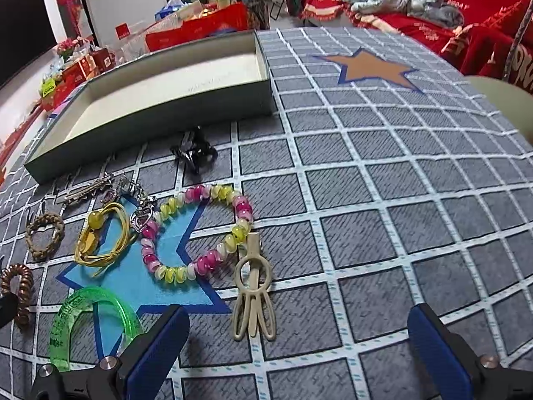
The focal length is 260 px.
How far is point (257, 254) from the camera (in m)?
0.13
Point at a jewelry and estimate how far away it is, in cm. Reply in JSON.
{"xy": [223, 193], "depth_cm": 15.8}
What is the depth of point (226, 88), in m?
0.18
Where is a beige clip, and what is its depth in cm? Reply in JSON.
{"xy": [251, 302], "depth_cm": 12.2}
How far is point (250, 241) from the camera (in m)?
0.13
